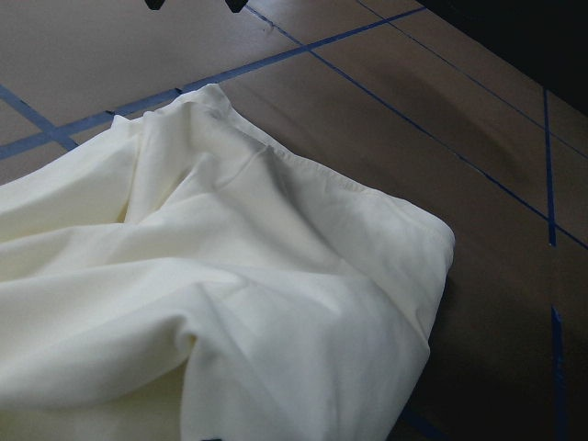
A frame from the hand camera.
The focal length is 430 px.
the surface at (x=49, y=136) distance from viewpoint: 27.8 cm
distance camera to the surface at (x=421, y=359): 24.7 cm
the surface at (x=226, y=118) camera distance: 37.6 cm
the surface at (x=534, y=267) distance from lens: 44.6 cm
direct distance the surface at (x=534, y=267)–the surface at (x=376, y=27): 58.2 cm
